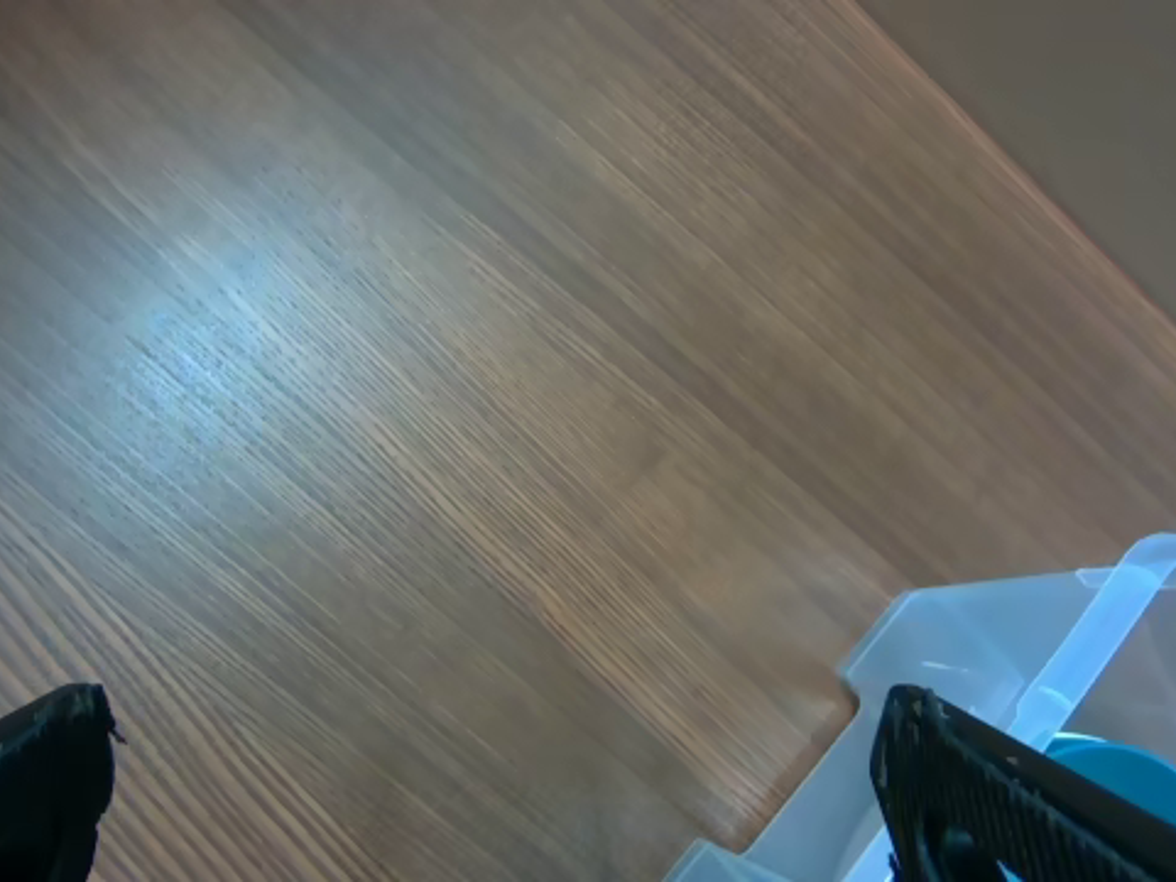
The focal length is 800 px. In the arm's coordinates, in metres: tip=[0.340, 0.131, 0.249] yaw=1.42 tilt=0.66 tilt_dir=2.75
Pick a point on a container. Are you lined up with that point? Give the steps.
Container: pixel (995, 650)
Where the gripper would land if it went straight down: (386, 625)
Error right in the picture: about 0.275 m
Error up in the picture: about -0.010 m
Picture right, in the arm's axes = (cos(yaw), sin(yaw)) = (cos(1.42), sin(1.42)) = (0.150, 0.989)
Picture up, in the arm's axes = (-sin(yaw), cos(yaw)) = (-0.989, 0.150)
Move = error right * picture right + error up * picture up = 0.275 * (0.150, 0.989) + (-0.010) * (-0.989, 0.150) = (0.051, 0.270) m
Target = tip + move = (0.340, 0.131) + (0.051, 0.270) = (0.391, 0.401) m
Length of the move = sqrt(0.051^2 + 0.270^2) = 0.275 m
Lined up (within 0.02 m)? 0.275 >= 0.02, so no
